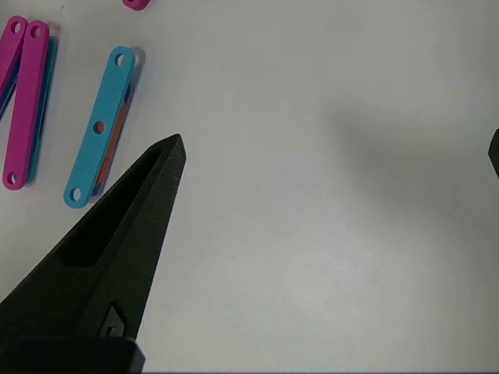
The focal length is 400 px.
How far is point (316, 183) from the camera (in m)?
0.249
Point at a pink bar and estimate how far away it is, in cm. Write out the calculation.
Pixel: (37, 32)
Edge pixels: (13, 189), (39, 21)
Size in pixels = sqrt((39 - 13)^2 + (189 - 21)^2) = 170 px
Real size ≈ 12.8 cm
Distance from the camera = focal length * real size / size in pixels = 400 * 12.8 / 170 = 30.1 cm
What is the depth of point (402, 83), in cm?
24.1
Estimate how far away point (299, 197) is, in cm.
25.1
